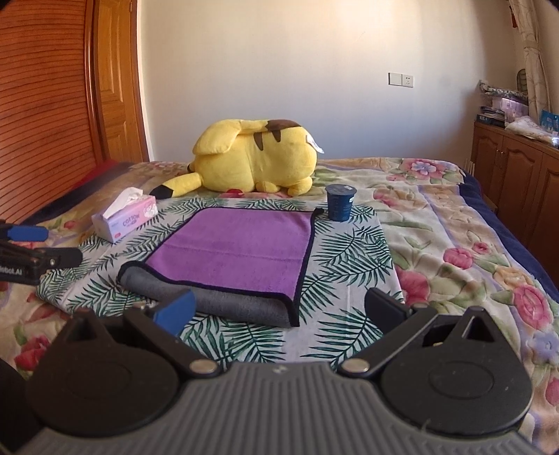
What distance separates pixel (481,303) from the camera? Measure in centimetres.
31

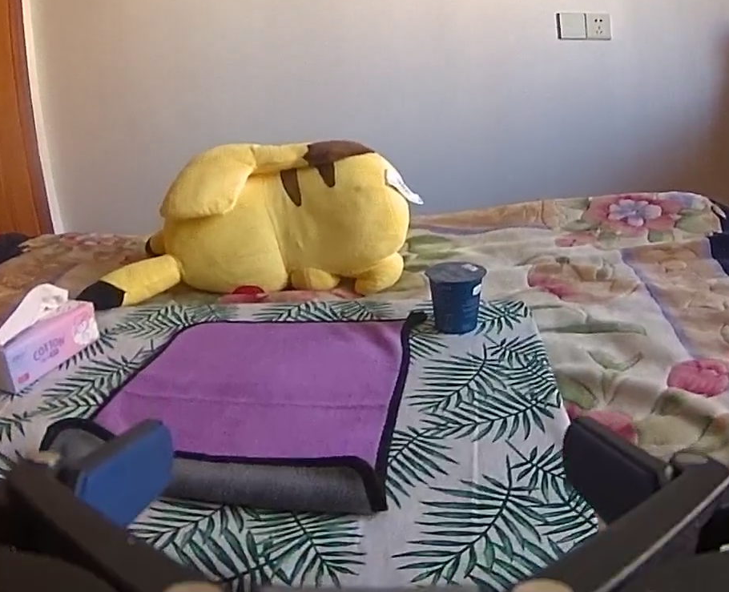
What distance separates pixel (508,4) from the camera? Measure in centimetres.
157

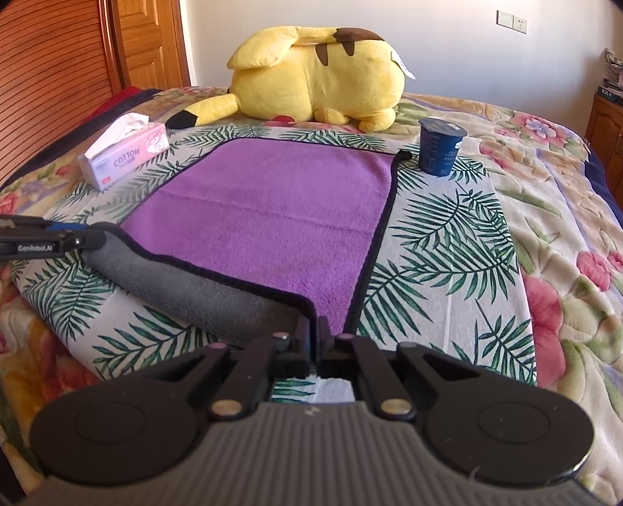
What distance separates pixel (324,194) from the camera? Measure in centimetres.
31

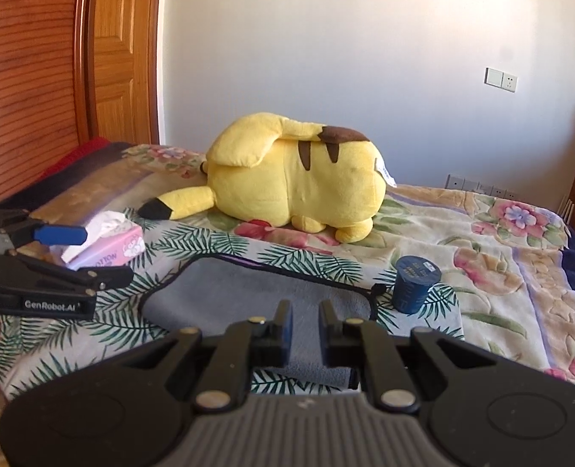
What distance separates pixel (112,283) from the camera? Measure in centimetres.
19

